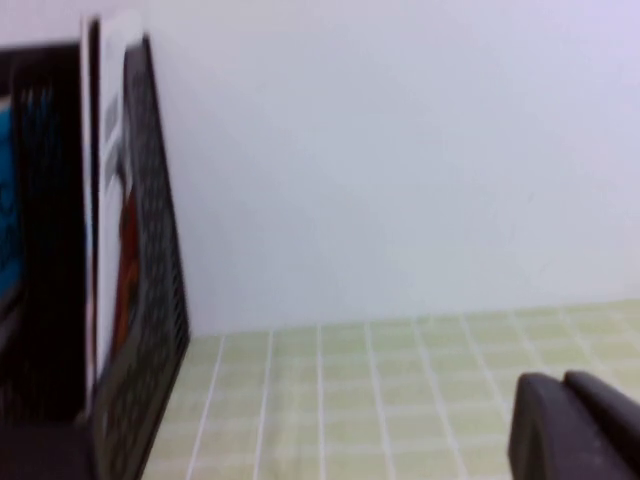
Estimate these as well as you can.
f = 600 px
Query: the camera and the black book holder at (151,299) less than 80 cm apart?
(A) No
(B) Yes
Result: B
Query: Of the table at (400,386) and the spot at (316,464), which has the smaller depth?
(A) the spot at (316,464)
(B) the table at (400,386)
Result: A
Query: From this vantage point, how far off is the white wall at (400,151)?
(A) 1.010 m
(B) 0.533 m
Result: B
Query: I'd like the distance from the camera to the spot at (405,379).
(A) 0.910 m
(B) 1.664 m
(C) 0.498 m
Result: C
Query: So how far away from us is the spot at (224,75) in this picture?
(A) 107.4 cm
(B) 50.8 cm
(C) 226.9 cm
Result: B
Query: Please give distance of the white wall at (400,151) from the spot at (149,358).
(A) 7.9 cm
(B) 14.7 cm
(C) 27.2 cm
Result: C
